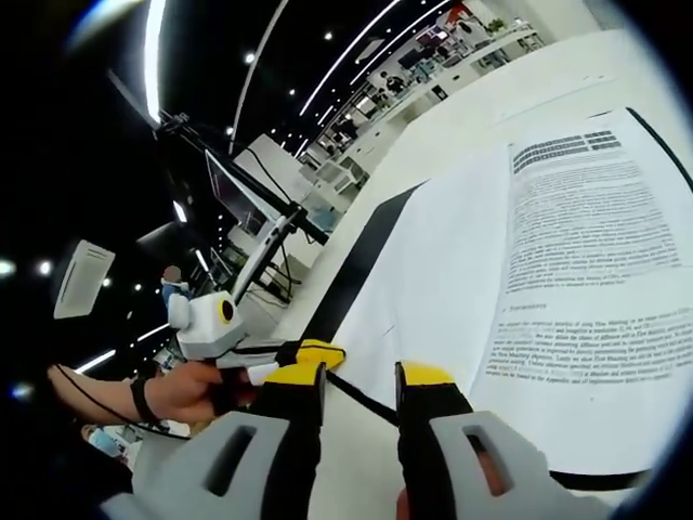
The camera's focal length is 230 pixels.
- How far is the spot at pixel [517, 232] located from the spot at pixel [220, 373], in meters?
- 0.294 m
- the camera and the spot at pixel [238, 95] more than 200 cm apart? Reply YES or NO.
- YES
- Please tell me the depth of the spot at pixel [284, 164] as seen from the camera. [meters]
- 4.180 m
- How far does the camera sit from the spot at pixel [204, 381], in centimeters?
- 17.8 cm
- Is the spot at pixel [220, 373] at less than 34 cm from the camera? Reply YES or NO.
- YES
